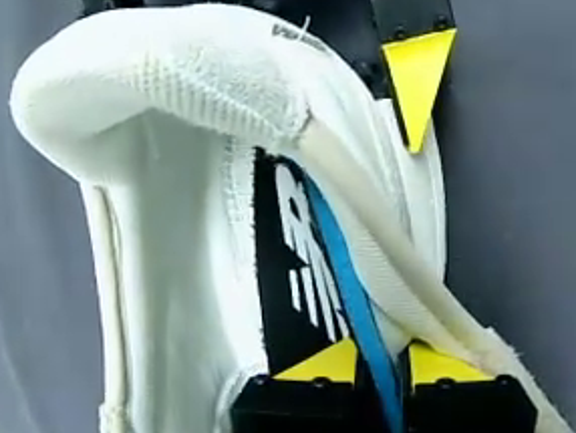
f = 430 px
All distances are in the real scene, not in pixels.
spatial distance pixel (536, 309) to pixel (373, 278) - 9 cm
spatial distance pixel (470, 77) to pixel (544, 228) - 6 cm
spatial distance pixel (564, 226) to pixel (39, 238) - 26 cm
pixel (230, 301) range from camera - 12 cm
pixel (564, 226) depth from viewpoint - 13 cm
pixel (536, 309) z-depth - 13 cm
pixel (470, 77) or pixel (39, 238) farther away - pixel (39, 238)
